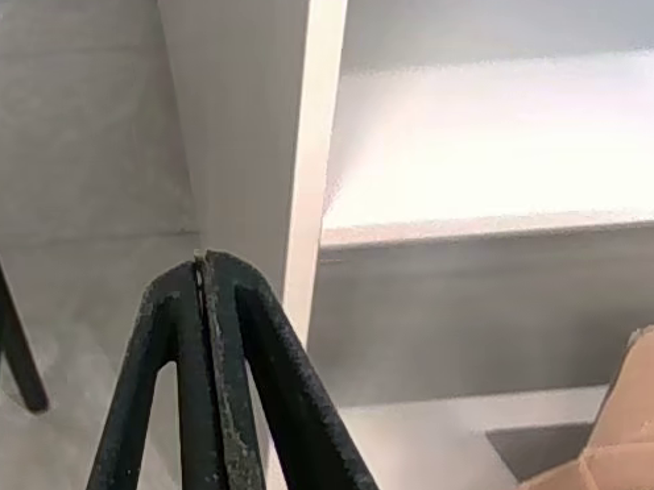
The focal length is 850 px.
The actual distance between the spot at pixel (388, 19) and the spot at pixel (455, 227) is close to 25 cm.
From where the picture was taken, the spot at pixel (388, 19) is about 69 cm away.
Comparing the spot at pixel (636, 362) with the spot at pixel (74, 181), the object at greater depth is the spot at pixel (74, 181).
